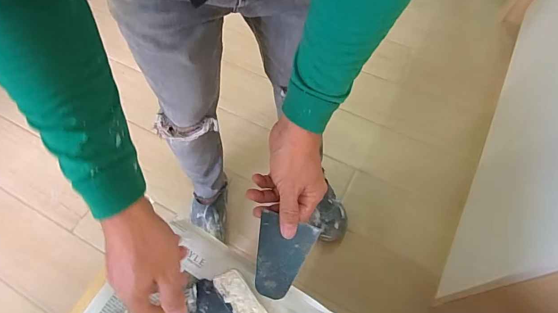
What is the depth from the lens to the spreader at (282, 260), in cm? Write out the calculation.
Edges: (300, 223), (272, 299)
Real span parallel to the image plane ≈ 10.1 cm
Apparent span = √((300 - 272)² + (299 - 223)²) = 81 px
Focal length ≈ 360 px
Distance = focal length · real span / apparent span = 360 · 10.1 / 81 = 44.9 cm
